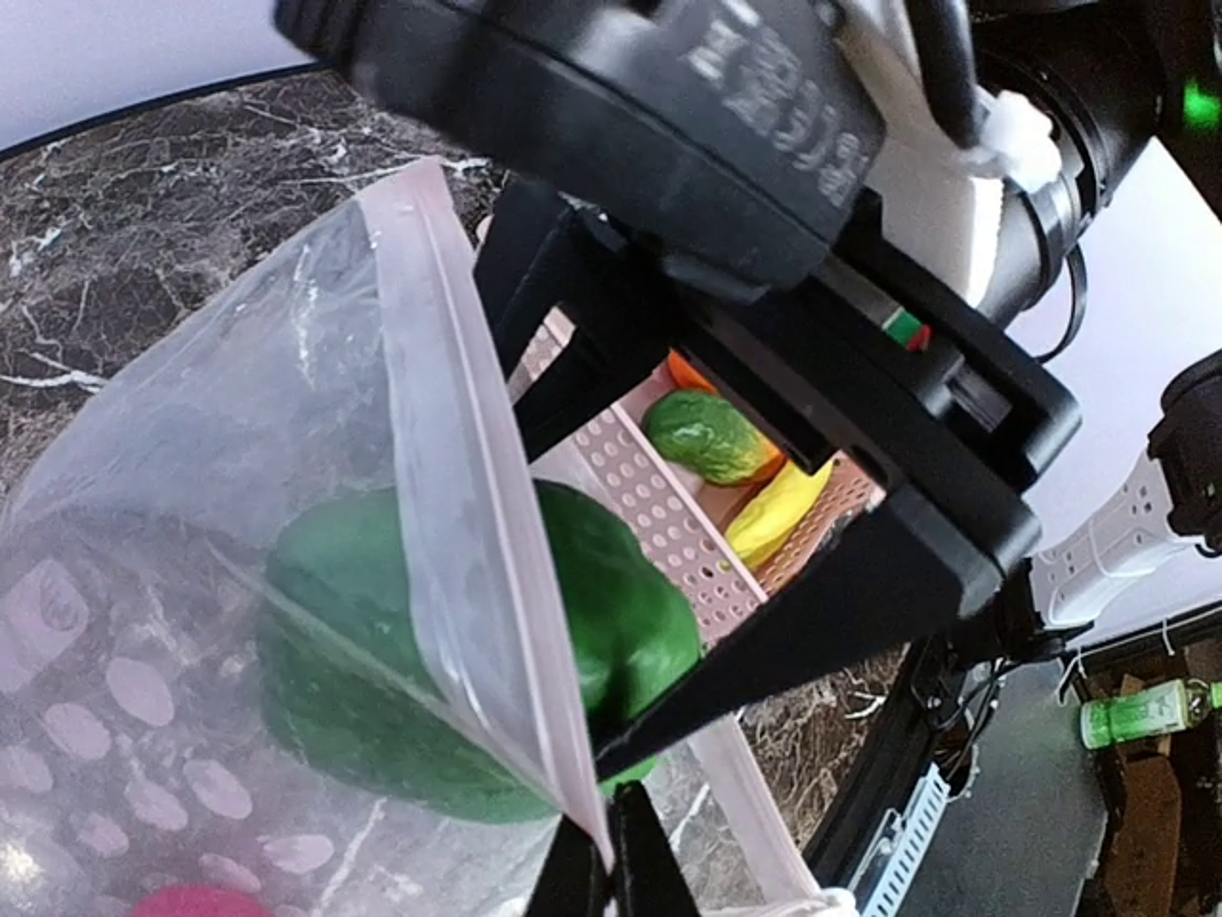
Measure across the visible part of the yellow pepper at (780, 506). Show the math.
Actual size ≈ 3.2 cm
Opposite edges: (762, 489), (797, 522)
Size in pixels = √((797 - 762)² + (522 - 489)²) = 48 px
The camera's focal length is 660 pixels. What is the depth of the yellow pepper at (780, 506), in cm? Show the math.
Depth = focal length · actual size / size in pixels = 660 · 3.2 / 48 = 44.0 cm
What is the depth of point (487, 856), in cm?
26.0
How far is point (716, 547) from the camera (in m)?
0.346
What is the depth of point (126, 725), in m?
0.222
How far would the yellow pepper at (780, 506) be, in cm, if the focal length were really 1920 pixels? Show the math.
Depth = focal length · actual size / size in pixels = 1920 · 3.2 / 48 = 128.0 cm
